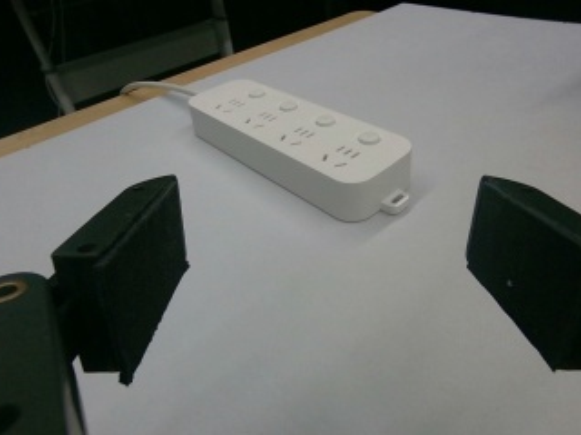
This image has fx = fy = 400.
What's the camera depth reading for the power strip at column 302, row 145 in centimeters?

The camera is 27.5 centimeters from the power strip at column 302, row 145.

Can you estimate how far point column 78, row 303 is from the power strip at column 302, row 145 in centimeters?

Best guess: 21.8 centimeters.

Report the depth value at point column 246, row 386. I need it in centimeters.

17.8 centimeters from the camera.

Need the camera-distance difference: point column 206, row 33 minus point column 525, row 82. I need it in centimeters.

Just about 138.6 centimeters.

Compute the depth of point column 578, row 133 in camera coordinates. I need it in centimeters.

I'd estimate 30.2 centimeters.

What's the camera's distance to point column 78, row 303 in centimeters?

It's roughly 7.3 centimeters from the lens.

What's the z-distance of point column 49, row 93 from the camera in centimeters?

The depth is 145.8 centimeters.

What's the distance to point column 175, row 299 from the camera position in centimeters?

Point column 175, row 299 sits about 22.2 centimeters away.

